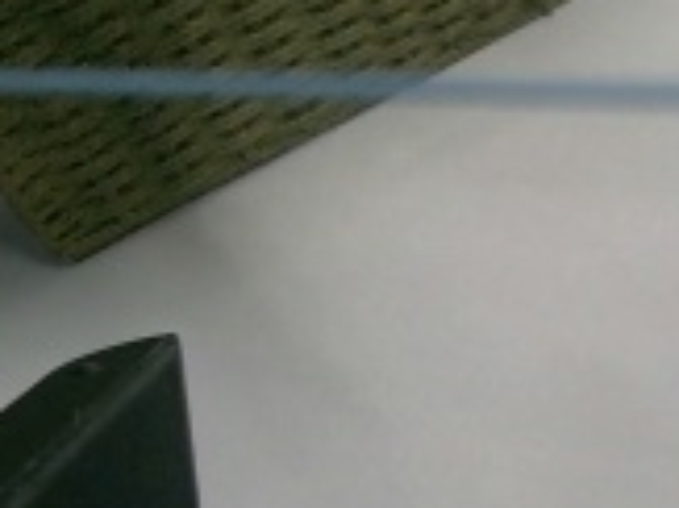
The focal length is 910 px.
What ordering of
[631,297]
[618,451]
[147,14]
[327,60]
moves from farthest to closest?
[327,60], [147,14], [631,297], [618,451]

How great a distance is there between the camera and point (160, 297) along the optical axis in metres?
0.37

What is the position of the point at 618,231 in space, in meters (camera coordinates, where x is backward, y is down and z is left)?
(-0.313, -0.008, -0.099)

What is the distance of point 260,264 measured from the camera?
36.1 cm

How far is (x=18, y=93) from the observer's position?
35.4 cm

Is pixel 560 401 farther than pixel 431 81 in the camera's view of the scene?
No

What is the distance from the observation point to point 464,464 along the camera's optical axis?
0.27 metres

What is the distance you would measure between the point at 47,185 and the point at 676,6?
0.893 feet

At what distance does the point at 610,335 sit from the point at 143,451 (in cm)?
22.5

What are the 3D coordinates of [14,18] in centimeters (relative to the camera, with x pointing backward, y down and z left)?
(-34.2, -7.9, 10.8)

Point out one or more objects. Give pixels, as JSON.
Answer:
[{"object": "hanger", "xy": [626, 93]}]

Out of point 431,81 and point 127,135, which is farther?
point 431,81

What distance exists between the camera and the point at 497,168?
35.5 centimetres

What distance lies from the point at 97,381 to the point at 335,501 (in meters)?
0.20

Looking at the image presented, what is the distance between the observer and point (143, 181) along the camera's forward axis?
1.265 feet

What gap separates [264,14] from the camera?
37.3 centimetres

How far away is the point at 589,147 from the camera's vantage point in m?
0.35

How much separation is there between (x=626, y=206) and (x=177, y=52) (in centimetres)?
17.9
